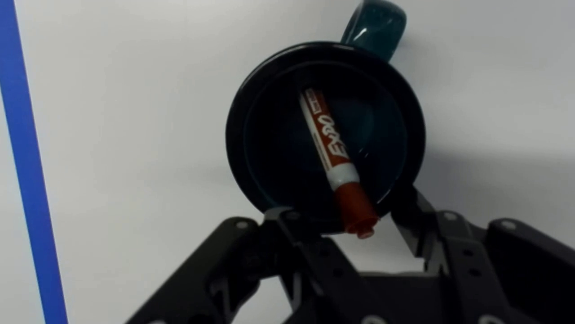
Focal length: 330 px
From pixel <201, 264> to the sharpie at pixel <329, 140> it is 11.4 cm.
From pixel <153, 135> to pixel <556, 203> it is 33.4 cm.
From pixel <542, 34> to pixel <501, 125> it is 6.7 cm.
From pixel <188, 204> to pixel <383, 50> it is 20.3 cm.
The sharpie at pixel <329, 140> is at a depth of 19.0 cm.
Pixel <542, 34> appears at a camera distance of 23.4 cm.
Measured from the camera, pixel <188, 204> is 28.6 cm away.
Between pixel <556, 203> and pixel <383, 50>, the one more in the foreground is pixel <383, 50>.
